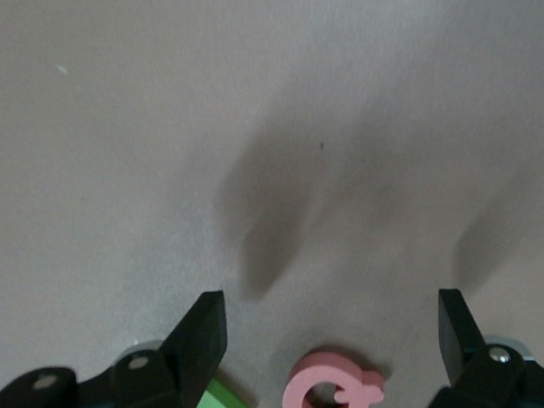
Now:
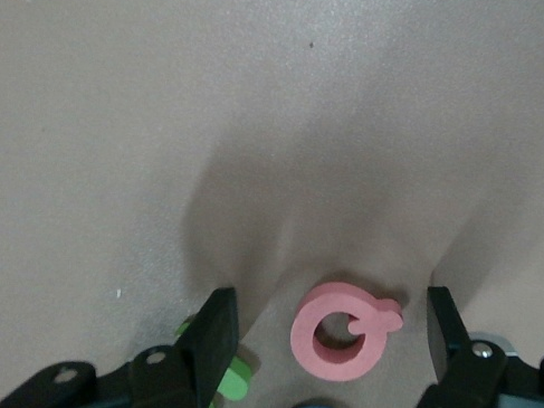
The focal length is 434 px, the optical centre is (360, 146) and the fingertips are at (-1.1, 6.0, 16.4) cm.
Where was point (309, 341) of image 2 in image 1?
[299, 405]
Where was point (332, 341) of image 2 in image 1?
[319, 403]
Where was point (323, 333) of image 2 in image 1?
[312, 395]
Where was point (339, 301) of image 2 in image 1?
[328, 372]
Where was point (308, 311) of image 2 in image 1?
[300, 379]
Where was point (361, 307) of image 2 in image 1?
[347, 380]
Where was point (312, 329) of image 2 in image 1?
[302, 394]
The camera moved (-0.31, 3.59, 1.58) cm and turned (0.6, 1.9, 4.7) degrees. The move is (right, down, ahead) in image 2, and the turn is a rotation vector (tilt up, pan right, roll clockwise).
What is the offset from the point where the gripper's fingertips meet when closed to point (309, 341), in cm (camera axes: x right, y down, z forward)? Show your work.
Match in image 1: (299, 405)
Lens distortion: small
Corrected for the turn = (299, 405) rotated by (-0.6, -1.9, -4.7) degrees = (306, 417)
Shift in y = 417 - 341 = 76 px
Pixels from centre = 417 - 146 = 271 px
Depth = (focal length * move down - pixels from centre * move ahead) / shift = (434 * 3.59 - 271 * 1.58) / 76 = (1558.06 - 428.18) / 76 = 1129.88 / 76 = 14.9 cm
Right of the camera = (x - centre x) * depth / focal length = (309 - 360) * 14.9 / 434 = -1.8 cm
Down from the camera = (y - centre y) * depth / focal length = (341 - 146) * 14.9 / 434 = 6.7 cm
Offset = (right, down, depth) - fingertips = (-1.8, 6.7, 14.9) - (-1.1, 6.0, 16.4) = (-0.7, 0.7, -1.5) cm
Would the fingertips close on that exact spot? yes
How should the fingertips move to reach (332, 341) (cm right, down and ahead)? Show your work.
Match in image 1: (319, 403)
Lens distortion: small
Corrected for the turn = (319, 403) rotated by (-0.6, -1.9, -4.7) degrees = (326, 413)
Shift in y = 413 - 341 = 72 px
Pixels from centre = 413 - 146 = 267 px
Depth = (focal length * move down - pixels from centre * move ahead) / shift = (434 * 3.59 - 267 * 1.58) / 72 = (1558.06 - 421.86) / 72 = 1136.2 / 72 = 15.8 cm
Right of the camera = (x - centre x) * depth / focal length = (332 - 360) * 15.8 / 434 = -1.0 cm
Down from the camera = (y - centre y) * depth / focal length = (341 - 146) * 15.8 / 434 = 7.1 cm
Offset = (right, down, depth) - fingertips = (-1.0, 7.1, 15.8) - (-1.1, 6.0, 16.4) = (0.1, 1.1, -0.6) cm
Would the fingertips close on that exact spot? maybe
